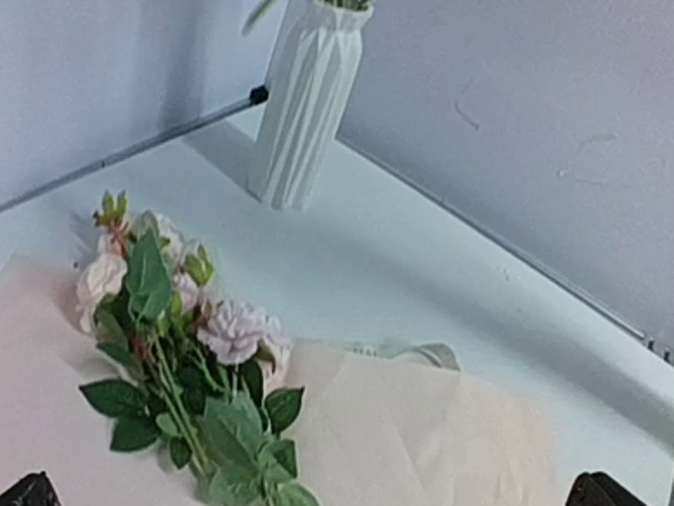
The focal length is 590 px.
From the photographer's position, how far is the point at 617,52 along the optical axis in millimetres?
615

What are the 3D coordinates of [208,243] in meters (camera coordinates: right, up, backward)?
(-0.128, 0.009, -0.581)

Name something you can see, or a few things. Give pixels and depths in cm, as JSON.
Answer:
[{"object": "vase", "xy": [302, 104], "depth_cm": 57.4}]

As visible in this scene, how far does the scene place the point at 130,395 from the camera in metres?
0.427

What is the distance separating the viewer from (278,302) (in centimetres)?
55.5

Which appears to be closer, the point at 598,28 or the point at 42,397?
the point at 42,397

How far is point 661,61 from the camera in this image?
1.944 ft

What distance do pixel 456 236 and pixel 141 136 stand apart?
411mm

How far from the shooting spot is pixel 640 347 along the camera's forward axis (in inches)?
26.86

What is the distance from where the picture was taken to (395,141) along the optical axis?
81.1 centimetres

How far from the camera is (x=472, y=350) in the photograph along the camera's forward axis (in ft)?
1.935

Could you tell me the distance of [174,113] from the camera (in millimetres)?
722

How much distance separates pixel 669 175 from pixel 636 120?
0.082 metres

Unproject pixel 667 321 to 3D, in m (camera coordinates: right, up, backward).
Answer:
(0.454, -0.100, -0.723)

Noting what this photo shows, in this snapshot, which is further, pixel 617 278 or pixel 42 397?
pixel 617 278

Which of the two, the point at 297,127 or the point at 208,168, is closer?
the point at 297,127

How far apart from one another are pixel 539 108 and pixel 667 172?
0.182 meters

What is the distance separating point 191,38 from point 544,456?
60.0cm
